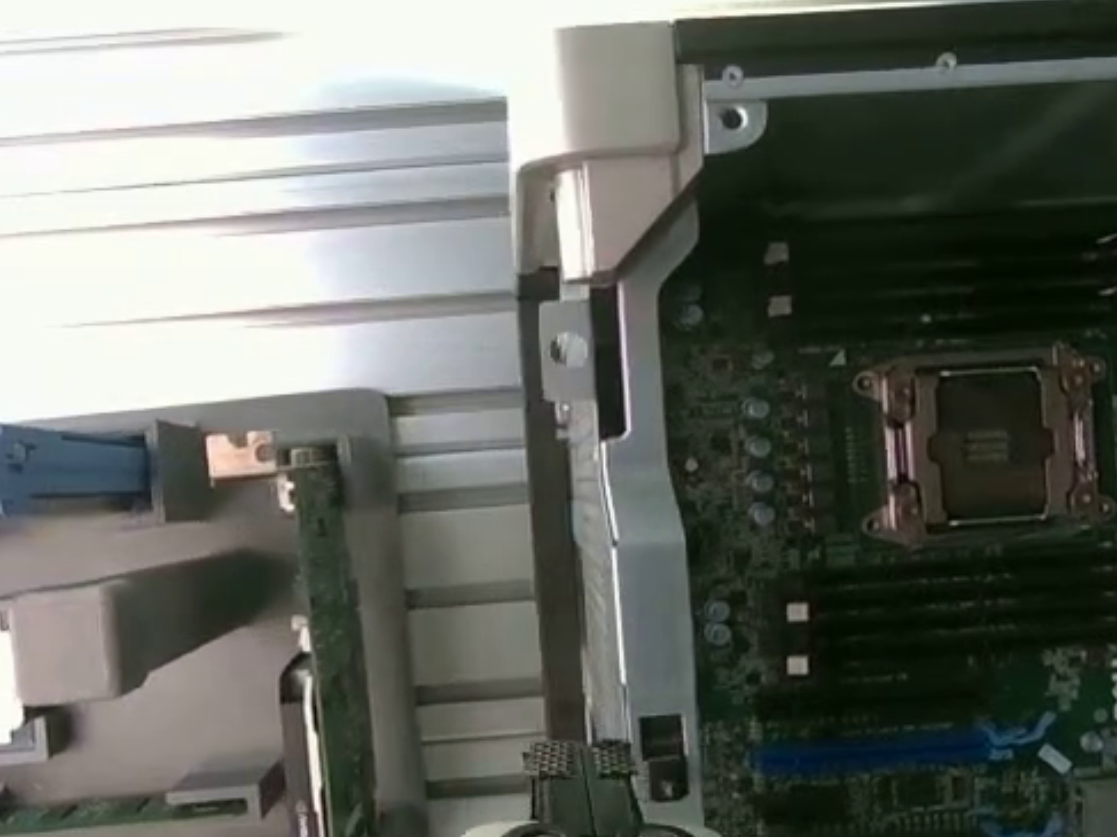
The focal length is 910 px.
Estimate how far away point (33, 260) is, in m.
0.369
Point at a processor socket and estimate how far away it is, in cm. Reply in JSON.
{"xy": [985, 432], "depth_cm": 35.4}
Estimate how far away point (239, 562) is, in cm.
36.1
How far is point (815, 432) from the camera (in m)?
0.352
